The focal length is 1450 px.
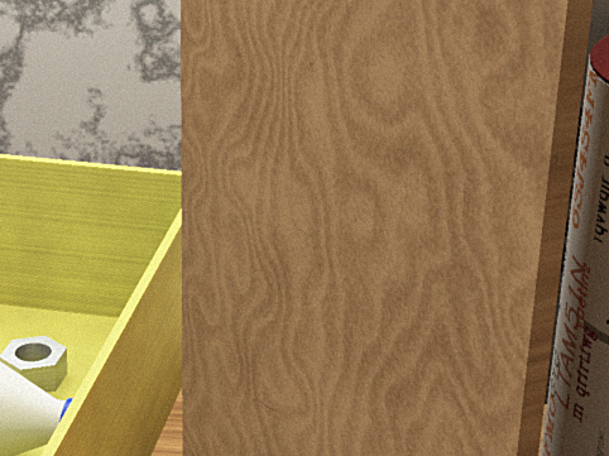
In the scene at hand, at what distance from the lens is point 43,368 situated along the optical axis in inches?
36.82

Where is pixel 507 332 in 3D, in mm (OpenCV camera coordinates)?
(38, 20, 277)

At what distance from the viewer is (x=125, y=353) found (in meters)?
0.801

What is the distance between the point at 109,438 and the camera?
0.785 m

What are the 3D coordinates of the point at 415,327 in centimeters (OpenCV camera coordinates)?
(2.3, 2.1, 30.8)

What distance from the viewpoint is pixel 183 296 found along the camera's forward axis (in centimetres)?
42.7

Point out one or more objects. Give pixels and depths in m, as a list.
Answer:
- nut [37, 361]: 0.939 m

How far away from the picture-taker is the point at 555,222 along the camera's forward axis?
10.29 inches

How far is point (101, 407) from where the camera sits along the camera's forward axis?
0.762m

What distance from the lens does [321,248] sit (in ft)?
1.117

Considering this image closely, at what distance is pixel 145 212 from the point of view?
994mm
